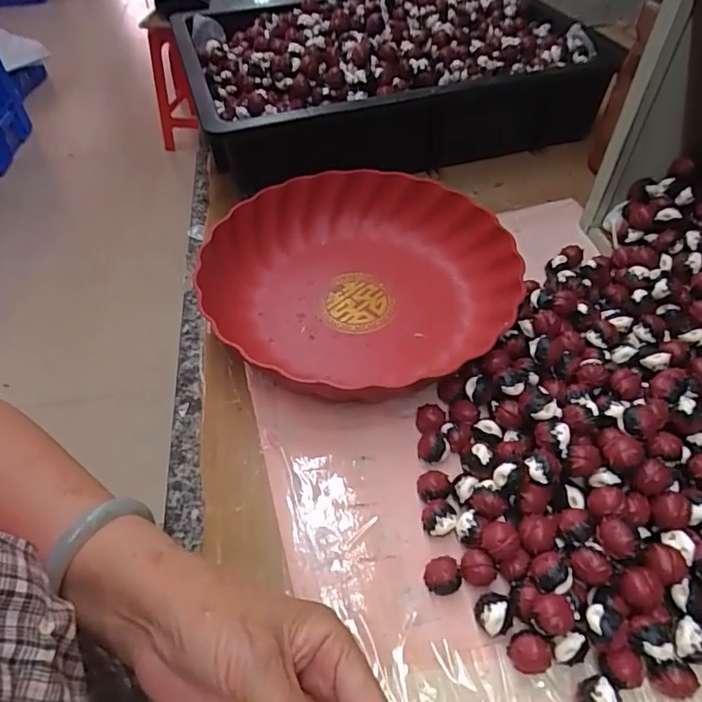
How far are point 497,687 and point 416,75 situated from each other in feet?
1.880

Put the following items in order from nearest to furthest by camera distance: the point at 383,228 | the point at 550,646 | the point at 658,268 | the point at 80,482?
the point at 550,646, the point at 80,482, the point at 658,268, the point at 383,228

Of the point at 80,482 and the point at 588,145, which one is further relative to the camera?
the point at 588,145

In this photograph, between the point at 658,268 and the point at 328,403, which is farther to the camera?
the point at 658,268

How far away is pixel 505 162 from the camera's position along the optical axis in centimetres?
60.7

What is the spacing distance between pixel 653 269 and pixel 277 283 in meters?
0.309

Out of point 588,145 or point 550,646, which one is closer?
point 550,646

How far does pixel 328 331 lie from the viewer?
42.1 centimetres

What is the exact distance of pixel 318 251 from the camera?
49.1 centimetres

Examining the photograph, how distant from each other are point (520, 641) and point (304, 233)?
364 millimetres

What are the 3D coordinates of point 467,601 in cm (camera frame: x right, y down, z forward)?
(6.3, 13.6, 28.3)

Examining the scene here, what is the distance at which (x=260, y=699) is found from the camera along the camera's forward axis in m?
0.198

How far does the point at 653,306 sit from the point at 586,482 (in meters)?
0.167

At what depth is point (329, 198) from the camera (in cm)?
48.5

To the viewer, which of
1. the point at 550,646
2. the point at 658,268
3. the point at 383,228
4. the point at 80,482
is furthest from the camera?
the point at 383,228

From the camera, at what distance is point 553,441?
0.306 m

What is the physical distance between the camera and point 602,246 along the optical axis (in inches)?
19.41

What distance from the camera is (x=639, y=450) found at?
0.926 feet

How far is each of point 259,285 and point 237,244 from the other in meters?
0.041

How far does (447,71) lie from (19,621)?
1.921 feet

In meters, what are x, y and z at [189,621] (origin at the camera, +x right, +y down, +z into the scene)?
(-0.067, 0.112, 0.215)

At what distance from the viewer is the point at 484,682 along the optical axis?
0.259 metres

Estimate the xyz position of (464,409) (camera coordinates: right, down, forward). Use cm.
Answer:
(7.6, 3.9, 35.1)
